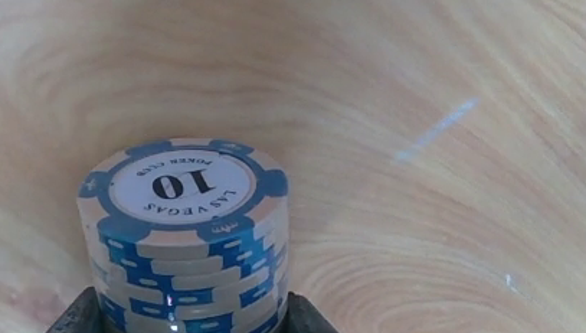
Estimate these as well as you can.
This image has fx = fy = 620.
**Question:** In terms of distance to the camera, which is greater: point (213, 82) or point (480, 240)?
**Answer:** point (480, 240)

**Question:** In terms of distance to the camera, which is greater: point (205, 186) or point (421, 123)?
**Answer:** point (421, 123)

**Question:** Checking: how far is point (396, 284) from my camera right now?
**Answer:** around 17.1cm

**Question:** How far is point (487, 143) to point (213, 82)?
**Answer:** around 6.8cm

